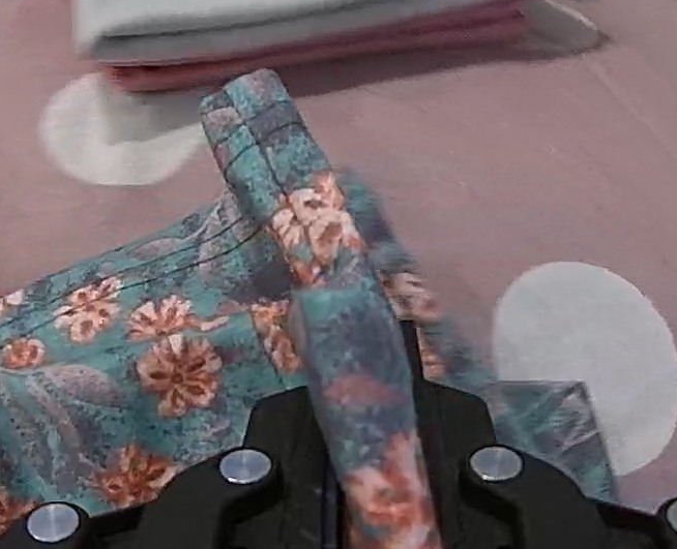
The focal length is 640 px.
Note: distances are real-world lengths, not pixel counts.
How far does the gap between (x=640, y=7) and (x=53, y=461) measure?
358mm

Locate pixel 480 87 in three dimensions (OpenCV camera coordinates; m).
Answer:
(0.057, -0.074, 0.243)

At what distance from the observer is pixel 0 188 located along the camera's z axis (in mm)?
191

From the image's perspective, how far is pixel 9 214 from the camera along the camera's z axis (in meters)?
0.18

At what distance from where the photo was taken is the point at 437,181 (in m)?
0.21

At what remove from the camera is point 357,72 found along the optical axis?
23.9 centimetres

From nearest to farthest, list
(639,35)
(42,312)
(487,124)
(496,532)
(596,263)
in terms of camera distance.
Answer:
(496,532), (42,312), (596,263), (487,124), (639,35)

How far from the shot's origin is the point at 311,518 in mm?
78

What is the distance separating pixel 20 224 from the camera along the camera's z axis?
18.3cm

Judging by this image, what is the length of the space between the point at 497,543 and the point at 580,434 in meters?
0.10

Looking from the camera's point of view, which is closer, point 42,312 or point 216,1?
point 42,312

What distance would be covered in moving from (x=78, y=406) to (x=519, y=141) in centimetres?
17.6

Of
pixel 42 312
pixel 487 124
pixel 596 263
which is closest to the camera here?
pixel 42 312

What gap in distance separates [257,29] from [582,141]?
0.426ft

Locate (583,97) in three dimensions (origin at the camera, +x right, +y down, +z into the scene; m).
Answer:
(0.103, -0.072, 0.246)

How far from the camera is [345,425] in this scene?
0.08m

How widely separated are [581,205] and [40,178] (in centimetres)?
18.6

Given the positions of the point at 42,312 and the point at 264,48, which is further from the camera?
the point at 264,48

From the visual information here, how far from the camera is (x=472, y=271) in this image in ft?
0.64

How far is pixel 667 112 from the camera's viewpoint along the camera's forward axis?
24.4 centimetres

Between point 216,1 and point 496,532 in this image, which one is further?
point 216,1

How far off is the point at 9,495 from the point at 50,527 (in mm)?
71

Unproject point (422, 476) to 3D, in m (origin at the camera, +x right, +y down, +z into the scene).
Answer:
(0.011, 0.027, 0.082)
